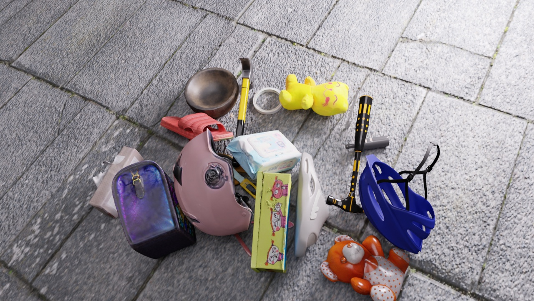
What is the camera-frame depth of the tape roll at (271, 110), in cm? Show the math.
Edge pixels: (253, 104), (281, 104)
Physical size across the view ~ 8.6 cm
Size in the image = 281 - 253 = 28 px
Focal length ~ 380 px
Depth = focal length * physical size / size in the image = 380 * 8.6 / 28 = 116.7 cm
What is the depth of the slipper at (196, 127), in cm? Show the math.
Edge pixels: (160, 123), (224, 127)
Physical size across the view ~ 18.0 cm
Size in the image = sqrt((224 - 160)**2 + (127 - 123)**2) = 64 px
Depth = focal length * physical size / size in the image = 380 * 18.0 / 64 = 106.9 cm
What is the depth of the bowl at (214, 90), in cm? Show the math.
Edge pixels: (184, 92), (238, 92)
Physical size across the view ~ 16.4 cm
Size in the image = 238 - 184 = 54 px
Depth = focal length * physical size / size in the image = 380 * 16.4 / 54 = 115.4 cm
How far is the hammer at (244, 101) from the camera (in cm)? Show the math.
Edge pixels: (246, 58), (242, 135)
Physical size across the view ~ 21.6 cm
Size in the image = sqrt((246 - 242)**2 + (135 - 58)**2) = 77 px
Depth = focal length * physical size / size in the image = 380 * 21.6 / 77 = 106.6 cm
